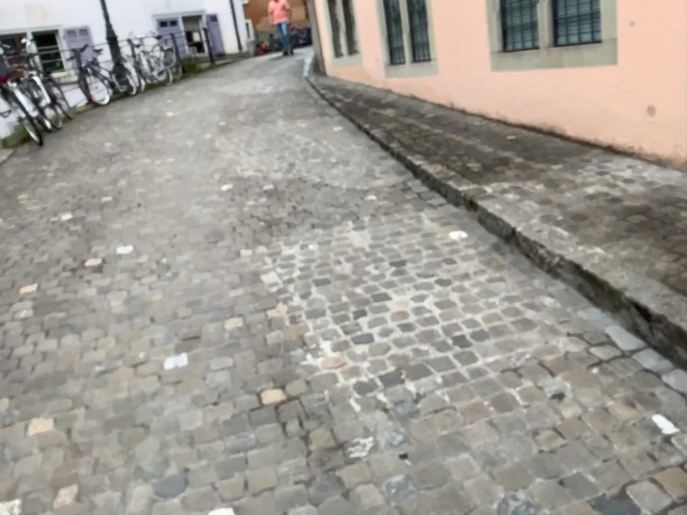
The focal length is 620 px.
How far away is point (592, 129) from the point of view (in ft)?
14.2

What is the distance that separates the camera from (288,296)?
10.0ft

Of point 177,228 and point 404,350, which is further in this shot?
point 177,228

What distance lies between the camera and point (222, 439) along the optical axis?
2.13 meters

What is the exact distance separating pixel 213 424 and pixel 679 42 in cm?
319

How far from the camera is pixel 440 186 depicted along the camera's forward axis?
432 cm

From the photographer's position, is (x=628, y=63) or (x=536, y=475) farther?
(x=628, y=63)

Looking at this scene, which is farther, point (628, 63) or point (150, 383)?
point (628, 63)

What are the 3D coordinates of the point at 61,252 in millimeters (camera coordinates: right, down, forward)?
(-1769, -35, 3936)

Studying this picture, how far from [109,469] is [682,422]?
185cm

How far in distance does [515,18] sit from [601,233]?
252 centimetres

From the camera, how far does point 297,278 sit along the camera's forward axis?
3.23 meters

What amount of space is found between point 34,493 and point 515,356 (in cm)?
172

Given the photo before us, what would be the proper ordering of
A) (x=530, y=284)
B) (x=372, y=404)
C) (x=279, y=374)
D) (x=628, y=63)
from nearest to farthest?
1. (x=372, y=404)
2. (x=279, y=374)
3. (x=530, y=284)
4. (x=628, y=63)

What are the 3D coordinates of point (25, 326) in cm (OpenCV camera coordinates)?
(-155, 34, 307)

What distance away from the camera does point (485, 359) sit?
94.3 inches

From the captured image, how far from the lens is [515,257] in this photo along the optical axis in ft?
10.5

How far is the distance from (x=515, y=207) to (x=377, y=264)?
86 cm

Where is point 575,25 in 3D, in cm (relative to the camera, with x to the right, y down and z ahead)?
(163, -163, 435)

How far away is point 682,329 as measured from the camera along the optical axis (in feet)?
7.24

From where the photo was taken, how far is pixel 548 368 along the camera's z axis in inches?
90.7

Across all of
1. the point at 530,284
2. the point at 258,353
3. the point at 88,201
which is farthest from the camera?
the point at 88,201

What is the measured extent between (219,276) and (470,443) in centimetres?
180
